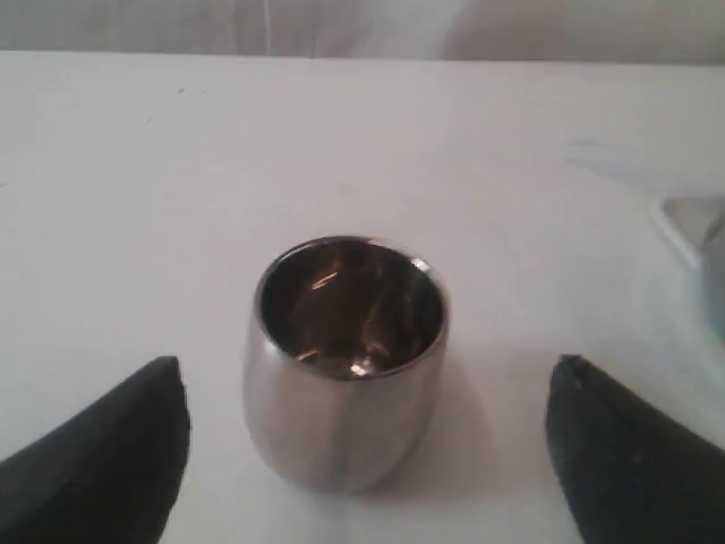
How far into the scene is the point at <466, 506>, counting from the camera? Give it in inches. 8.5 inches
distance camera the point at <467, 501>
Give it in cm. 21.8 centimeters
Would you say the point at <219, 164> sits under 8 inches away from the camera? no
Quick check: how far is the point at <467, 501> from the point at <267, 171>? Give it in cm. 25.8 centimeters
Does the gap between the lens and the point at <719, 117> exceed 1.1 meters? no
